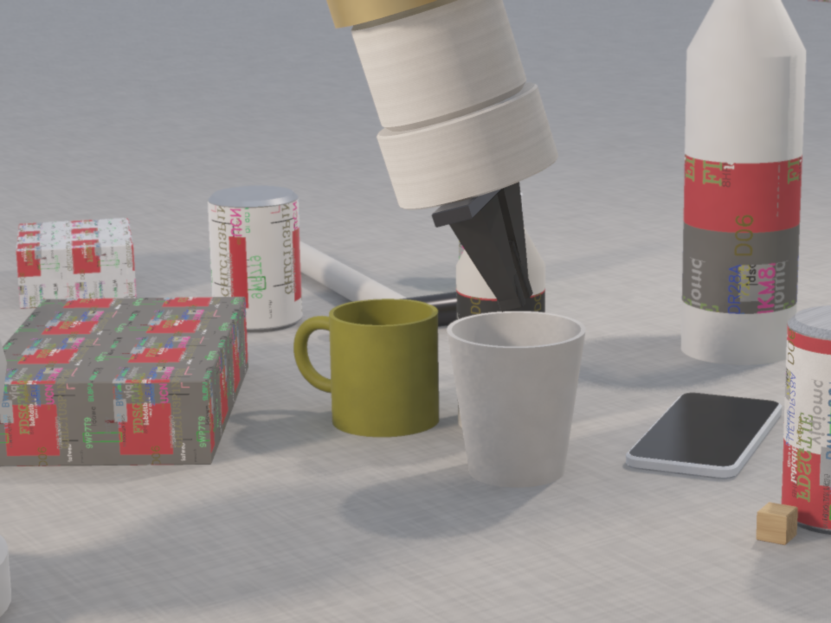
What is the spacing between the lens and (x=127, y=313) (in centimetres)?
135.6

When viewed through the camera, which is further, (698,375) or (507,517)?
(698,375)

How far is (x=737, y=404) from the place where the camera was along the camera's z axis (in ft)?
4.197

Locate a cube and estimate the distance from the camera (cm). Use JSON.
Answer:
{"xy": [776, 523], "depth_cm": 105.0}

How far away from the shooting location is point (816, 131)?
2.437m

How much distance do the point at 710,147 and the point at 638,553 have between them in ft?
1.399

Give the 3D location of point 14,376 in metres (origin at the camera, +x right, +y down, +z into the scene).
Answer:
(-0.261, 0.043, 1.203)

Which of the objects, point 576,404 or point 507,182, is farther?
point 576,404

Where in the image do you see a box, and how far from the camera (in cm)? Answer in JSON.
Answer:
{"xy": [74, 260], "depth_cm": 160.2}

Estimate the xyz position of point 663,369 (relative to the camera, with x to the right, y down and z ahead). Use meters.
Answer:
(0.187, 0.043, 1.394)

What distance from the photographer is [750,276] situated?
4.536 feet

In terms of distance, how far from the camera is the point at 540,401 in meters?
1.130

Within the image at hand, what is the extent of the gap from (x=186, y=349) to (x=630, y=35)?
244.5 cm

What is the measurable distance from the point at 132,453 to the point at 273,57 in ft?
7.236

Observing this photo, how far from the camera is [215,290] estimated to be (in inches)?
59.90

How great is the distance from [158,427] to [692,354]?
44.3 cm

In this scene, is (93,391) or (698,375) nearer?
(93,391)

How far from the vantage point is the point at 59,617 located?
97.2 cm

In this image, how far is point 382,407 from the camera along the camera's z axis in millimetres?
1244
